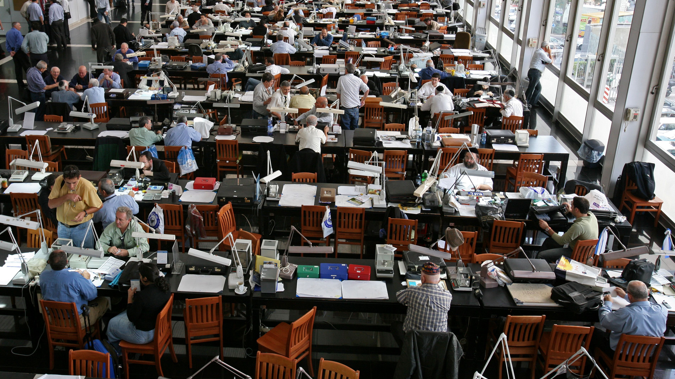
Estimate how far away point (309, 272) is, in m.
5.625
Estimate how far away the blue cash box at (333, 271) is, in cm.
560.9
